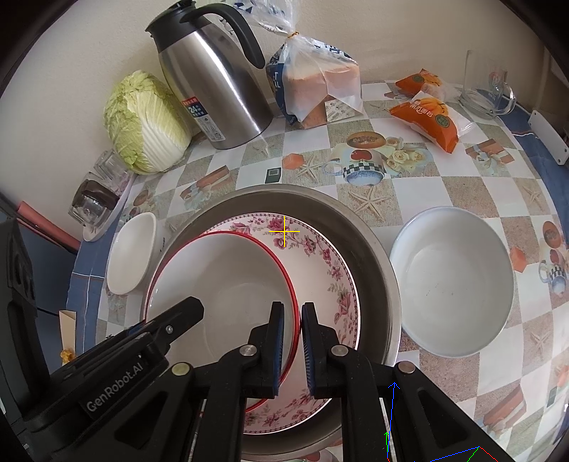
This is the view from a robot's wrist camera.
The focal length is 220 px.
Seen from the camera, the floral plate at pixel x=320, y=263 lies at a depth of 0.165m.
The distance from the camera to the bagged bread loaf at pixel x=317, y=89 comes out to 0.215m.
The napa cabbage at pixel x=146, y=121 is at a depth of 0.252m.
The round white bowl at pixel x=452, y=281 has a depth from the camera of 0.151m.
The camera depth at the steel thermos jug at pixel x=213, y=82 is 0.223m.
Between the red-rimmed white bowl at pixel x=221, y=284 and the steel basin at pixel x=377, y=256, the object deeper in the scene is the red-rimmed white bowl.
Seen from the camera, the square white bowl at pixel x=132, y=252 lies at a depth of 0.267m.
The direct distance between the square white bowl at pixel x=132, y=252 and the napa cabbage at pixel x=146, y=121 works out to 0.214m.
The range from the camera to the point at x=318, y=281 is 0.166m.
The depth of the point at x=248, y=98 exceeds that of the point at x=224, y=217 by 0.069m.
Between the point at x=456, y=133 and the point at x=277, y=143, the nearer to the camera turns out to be the point at x=456, y=133.
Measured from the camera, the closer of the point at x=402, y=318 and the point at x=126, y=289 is the point at x=402, y=318.
